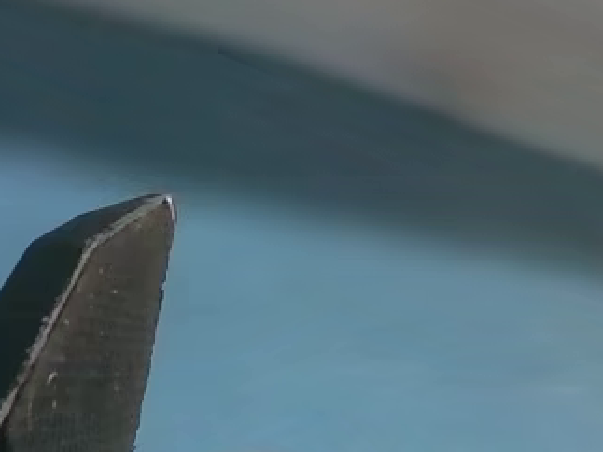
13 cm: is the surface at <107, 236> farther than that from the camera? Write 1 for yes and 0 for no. 0
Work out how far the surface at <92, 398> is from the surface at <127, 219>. 2.1 cm.
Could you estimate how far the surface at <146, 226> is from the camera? 9.5 cm.
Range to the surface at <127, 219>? 8.9 cm.
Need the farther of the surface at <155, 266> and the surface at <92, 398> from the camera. The surface at <155, 266>.
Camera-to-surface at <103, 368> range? 8.2 cm.
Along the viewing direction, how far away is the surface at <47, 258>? 7.8 cm.
